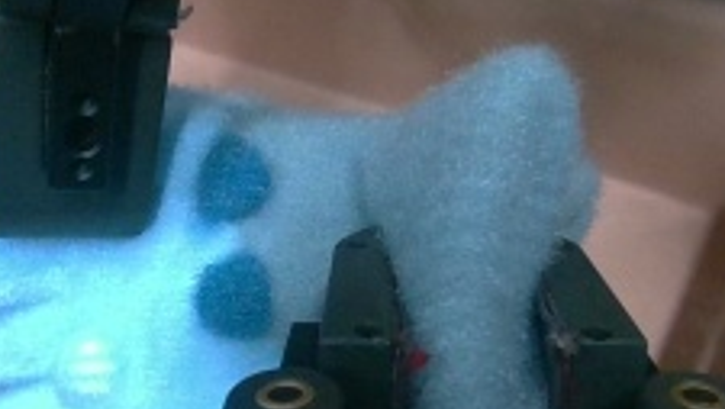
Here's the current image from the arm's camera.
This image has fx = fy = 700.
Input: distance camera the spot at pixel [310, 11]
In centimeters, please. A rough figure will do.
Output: 19 cm
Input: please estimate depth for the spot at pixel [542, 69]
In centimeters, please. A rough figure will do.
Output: 9 cm
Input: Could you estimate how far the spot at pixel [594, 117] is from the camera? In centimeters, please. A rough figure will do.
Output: 17 cm
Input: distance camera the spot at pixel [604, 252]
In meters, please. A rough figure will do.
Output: 0.18 m
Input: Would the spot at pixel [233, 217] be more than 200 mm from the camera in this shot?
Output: no
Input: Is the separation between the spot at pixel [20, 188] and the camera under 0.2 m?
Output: yes
